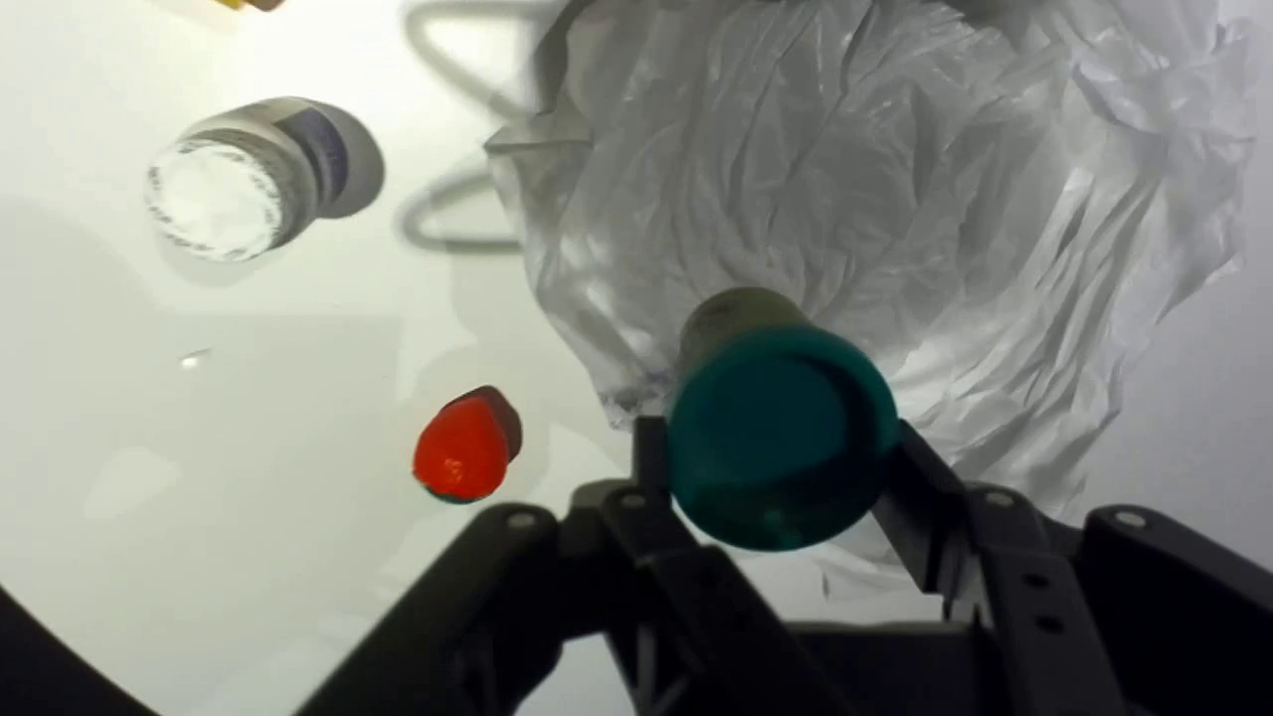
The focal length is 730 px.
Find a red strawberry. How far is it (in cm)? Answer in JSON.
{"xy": [462, 452], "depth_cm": 33.0}
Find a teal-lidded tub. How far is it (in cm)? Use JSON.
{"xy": [782, 413], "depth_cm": 15.9}
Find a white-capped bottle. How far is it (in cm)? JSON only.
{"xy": [235, 189], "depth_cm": 22.6}
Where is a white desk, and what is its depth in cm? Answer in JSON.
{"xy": [250, 408], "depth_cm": 35.1}
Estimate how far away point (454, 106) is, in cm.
30.3
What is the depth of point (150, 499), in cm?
36.8
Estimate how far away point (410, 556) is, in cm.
40.5
